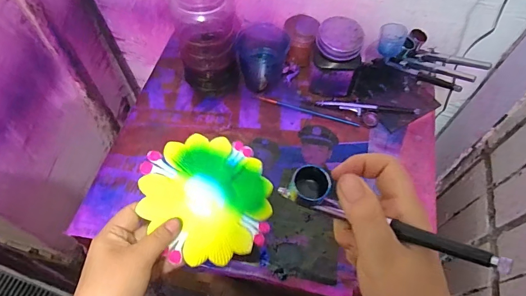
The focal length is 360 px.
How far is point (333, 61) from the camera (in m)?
0.503
